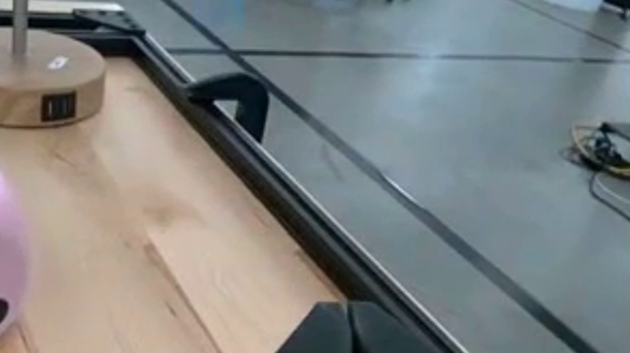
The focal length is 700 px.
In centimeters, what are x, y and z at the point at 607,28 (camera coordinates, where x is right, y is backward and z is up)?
(219.7, -540.2, 110.9)

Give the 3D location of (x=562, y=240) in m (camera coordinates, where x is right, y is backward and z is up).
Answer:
(0.847, -2.426, -0.223)

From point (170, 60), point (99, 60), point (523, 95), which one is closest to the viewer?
point (99, 60)

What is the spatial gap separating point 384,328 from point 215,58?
3224mm

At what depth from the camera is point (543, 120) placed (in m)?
3.459

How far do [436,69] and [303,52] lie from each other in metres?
0.757

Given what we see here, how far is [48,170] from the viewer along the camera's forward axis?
0.477m

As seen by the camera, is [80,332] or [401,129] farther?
[401,129]

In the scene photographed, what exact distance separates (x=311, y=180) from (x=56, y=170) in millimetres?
1928

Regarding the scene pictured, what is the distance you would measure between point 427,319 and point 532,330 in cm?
165.1

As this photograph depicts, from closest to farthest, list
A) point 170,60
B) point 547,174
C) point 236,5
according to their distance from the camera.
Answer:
point 170,60 → point 547,174 → point 236,5

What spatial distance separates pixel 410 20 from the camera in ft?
15.009

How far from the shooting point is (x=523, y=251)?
7.546 ft

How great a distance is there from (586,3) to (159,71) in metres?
5.172

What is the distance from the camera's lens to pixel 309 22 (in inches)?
160.08

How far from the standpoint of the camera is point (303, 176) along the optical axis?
2400mm

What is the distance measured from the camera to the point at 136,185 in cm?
48.7

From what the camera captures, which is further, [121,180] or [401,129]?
[401,129]

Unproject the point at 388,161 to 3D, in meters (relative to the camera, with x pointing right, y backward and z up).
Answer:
(0.276, -2.661, 0.055)

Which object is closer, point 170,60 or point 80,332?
point 80,332

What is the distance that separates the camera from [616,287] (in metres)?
2.235

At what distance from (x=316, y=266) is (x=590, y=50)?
483.4cm

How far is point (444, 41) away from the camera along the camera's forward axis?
4334mm
